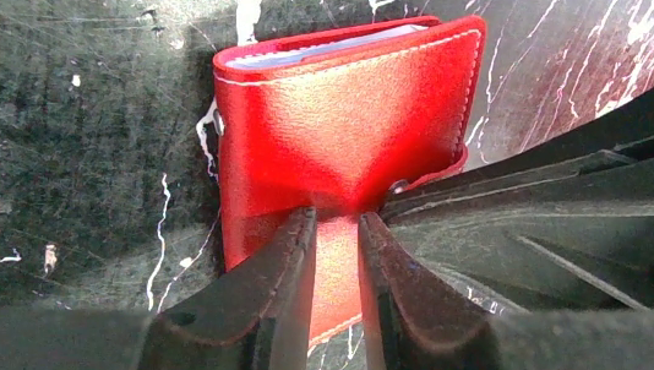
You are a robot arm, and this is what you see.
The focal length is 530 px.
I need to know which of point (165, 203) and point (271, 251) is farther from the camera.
Point (165, 203).
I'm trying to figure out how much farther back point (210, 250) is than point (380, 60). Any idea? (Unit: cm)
3.0 centimeters.
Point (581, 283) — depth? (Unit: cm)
15.2 centimeters.
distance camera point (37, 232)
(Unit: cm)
11.9 centimeters.
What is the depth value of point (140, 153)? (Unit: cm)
12.4 centimeters.
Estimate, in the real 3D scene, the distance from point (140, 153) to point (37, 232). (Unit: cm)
2.8 centimeters.
